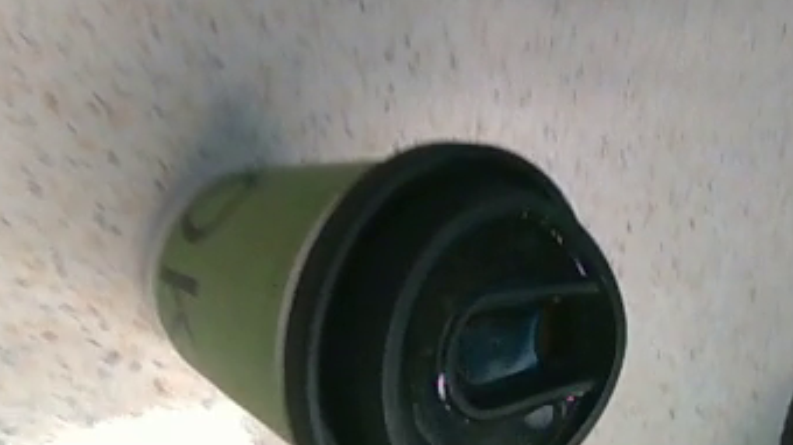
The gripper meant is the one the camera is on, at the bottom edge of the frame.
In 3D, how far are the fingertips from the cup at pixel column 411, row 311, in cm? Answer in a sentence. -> The gap is 9.1 cm.
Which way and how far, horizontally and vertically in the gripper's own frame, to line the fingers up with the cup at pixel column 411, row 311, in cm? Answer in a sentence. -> It's 0.8 cm right and 4.7 cm down in the gripper's frame.
